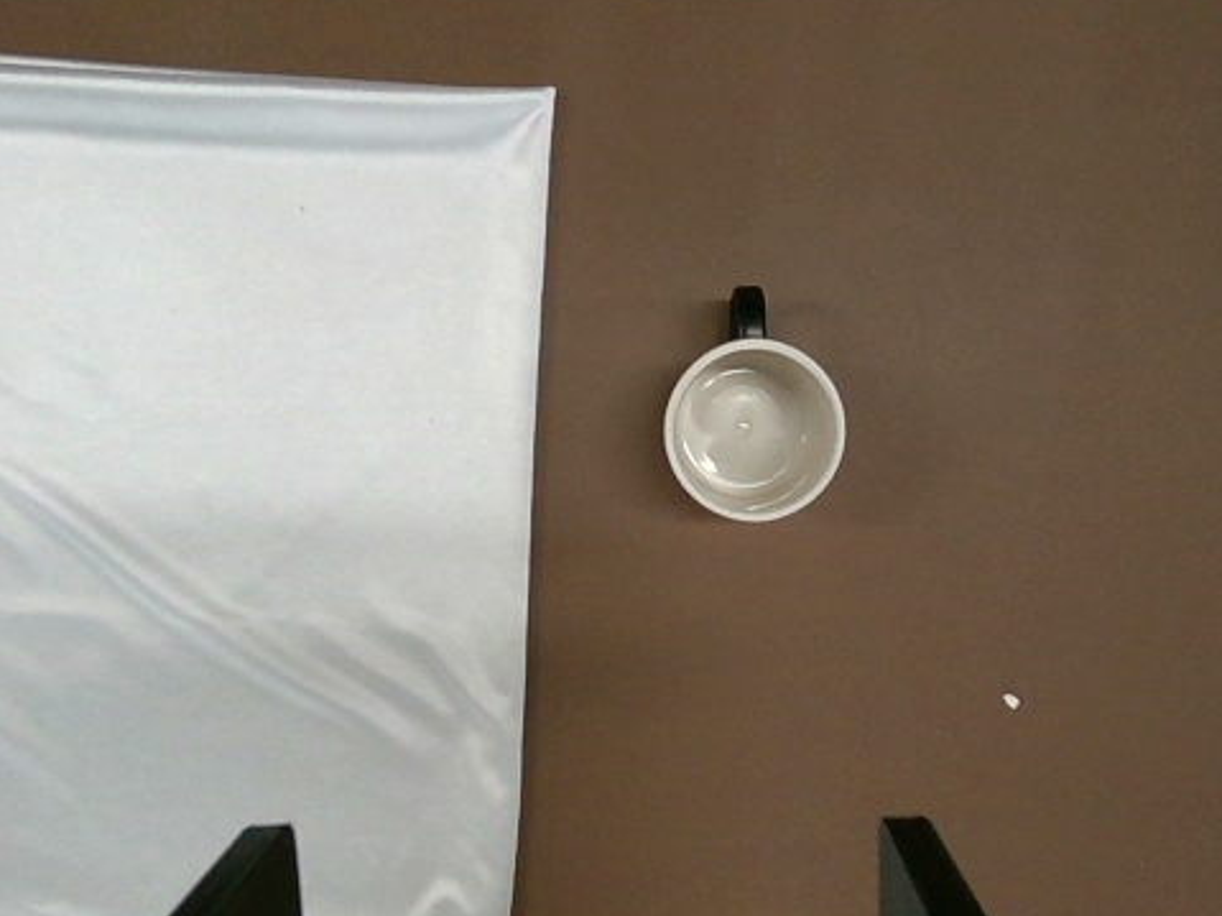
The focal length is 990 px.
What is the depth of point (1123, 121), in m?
0.587
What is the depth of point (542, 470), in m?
0.609
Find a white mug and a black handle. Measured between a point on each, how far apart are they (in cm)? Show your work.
White mug: at (756, 427), depth ≈ 59.5 cm
Black handle: at (748, 325), depth ≈ 58.3 cm
Offset across the image ≈ 6.0 cm
Depth offset = 59.5 − 58.3 = 1.2 cm
Distance = √(offset across the image² + depth offset²) = √(6.0² + 1.2²) = 6.1 cm
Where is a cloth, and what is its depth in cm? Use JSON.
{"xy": [187, 332], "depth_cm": 58.3}
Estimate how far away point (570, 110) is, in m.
0.587
